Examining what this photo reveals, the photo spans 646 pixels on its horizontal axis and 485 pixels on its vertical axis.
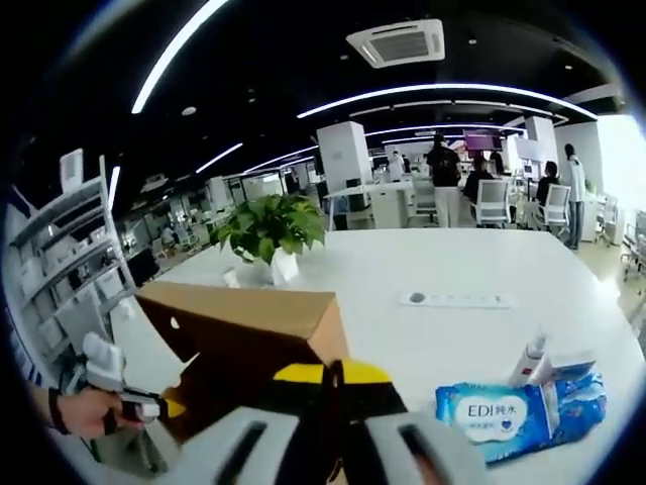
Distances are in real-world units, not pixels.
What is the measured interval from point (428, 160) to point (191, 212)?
600.0 cm

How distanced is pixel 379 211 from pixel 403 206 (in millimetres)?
397

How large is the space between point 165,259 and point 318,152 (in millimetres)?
4913

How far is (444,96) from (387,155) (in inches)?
104.86

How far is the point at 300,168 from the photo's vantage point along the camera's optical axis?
224.06 inches

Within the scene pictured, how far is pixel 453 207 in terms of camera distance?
2357 millimetres

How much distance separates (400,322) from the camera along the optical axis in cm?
42.7

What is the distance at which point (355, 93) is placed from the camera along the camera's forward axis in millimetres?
3048

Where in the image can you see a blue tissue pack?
(520, 409)

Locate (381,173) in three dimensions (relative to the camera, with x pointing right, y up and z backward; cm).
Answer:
(123.2, 222.6, -501.9)

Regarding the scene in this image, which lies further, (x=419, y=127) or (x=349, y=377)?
(x=419, y=127)

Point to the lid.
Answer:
[246, 321]

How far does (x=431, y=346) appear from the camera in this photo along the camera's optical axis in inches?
13.59

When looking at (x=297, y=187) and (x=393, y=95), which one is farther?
(x=297, y=187)

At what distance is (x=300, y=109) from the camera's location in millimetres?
3561

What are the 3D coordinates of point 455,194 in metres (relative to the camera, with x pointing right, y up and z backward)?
(1.548, 0.831, -2.270)

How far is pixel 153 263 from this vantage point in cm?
197.4

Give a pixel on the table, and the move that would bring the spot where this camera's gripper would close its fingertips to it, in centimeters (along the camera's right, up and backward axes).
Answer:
(454, 268), offset (36.2, 3.2, -44.9)

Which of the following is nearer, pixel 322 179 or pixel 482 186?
pixel 482 186

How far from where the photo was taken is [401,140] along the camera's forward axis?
17.600 ft
